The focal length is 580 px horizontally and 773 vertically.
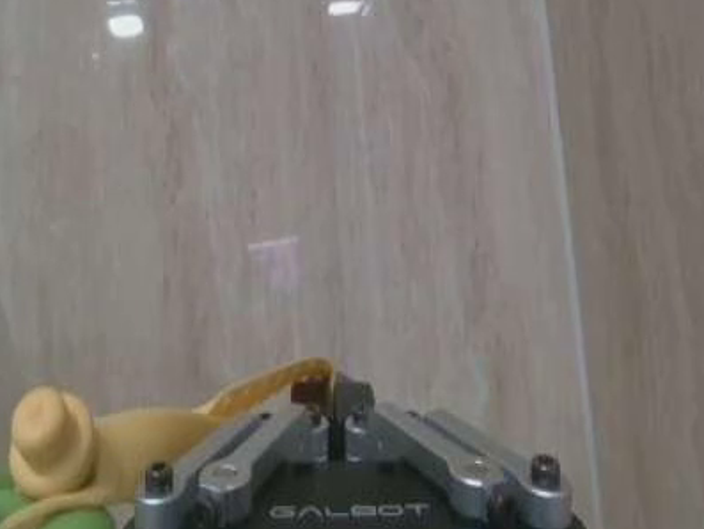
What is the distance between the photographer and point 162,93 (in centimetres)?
53.5

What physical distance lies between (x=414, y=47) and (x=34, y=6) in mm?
372

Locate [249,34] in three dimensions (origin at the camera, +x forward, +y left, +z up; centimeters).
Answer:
(55.0, 10.3, 17.1)

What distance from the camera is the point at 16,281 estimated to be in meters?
0.500

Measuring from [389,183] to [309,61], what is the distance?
121 mm

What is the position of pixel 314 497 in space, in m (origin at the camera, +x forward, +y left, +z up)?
(0.134, 0.009, -0.041)

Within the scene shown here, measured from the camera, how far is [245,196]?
54.8 cm

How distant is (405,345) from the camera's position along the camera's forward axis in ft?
1.872

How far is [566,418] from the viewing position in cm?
59.2

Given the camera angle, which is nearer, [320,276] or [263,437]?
[263,437]

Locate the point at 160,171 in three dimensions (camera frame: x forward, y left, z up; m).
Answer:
(0.534, 0.185, 0.067)

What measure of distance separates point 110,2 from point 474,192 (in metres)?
0.385

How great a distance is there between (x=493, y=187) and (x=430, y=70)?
11.0cm

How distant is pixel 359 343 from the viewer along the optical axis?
559mm

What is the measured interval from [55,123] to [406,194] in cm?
34.3

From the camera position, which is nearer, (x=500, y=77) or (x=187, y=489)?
(x=187, y=489)

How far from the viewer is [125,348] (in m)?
0.512

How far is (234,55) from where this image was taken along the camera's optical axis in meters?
0.547

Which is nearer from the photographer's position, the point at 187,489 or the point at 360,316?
the point at 187,489

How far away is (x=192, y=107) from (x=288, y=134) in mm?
95

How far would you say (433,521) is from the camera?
0.413 ft
